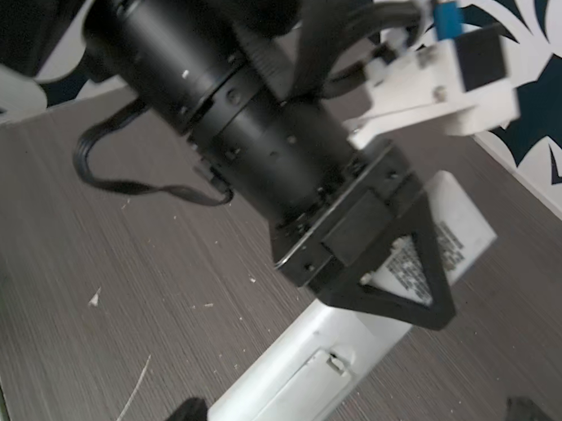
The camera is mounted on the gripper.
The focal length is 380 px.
Q1. The point at (x=505, y=336) or the point at (x=471, y=215), which one's closer?
A1. point at (x=471, y=215)

Q2. Give me the depth of the point at (x=543, y=51). (Unit: centimetres) No need to be exact. Number only.
A2. 49

Q3. What's nearer the camera in this picture, the point at (x=354, y=244) or the point at (x=175, y=369)?
A3. point at (x=354, y=244)

Q4. How long would a straight line from the point at (x=354, y=244) to the point at (x=175, y=369) be, in centimetres? No need to be exact. Number only.
A4. 37

Q5. At what distance from the camera does the point at (x=360, y=353) appear, in centimetres? No need to be exact. Number only.
A5. 20

